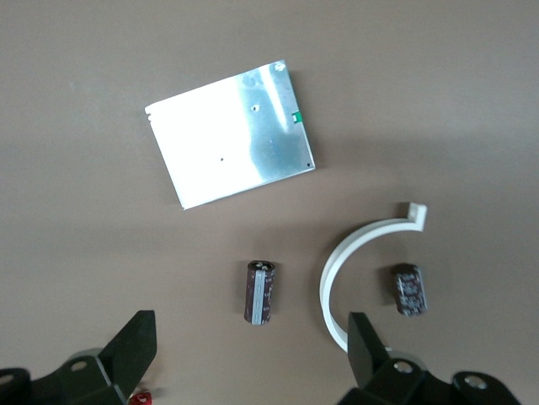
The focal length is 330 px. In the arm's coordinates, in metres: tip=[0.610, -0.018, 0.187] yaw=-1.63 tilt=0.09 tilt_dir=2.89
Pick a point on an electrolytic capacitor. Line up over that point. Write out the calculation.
Electrolytic capacitor: at (259, 293)
Spot straight below the gripper: (265, 232)
Error right in the image: about -0.007 m
Error up in the image: about -0.057 m
Image right, in the arm's axes = (cos(yaw), sin(yaw)) = (cos(-1.63), sin(-1.63)) = (-0.059, -0.998)
Image up, in the arm's axes = (-sin(yaw), cos(yaw)) = (0.998, -0.059)
Move = error right * image right + error up * image up = -0.007 * (-0.059, -0.998) + (-0.057) * (0.998, -0.059) = (-0.056, 0.010) m
New position = tip + move = (0.610, -0.018) + (-0.056, 0.010) = (0.554, -0.008) m
Distance to move = sqrt((-0.056)^2 + 0.010^2) = 0.057 m
Lined up before the move (within 0.02 m)? 0.057 >= 0.02, so no
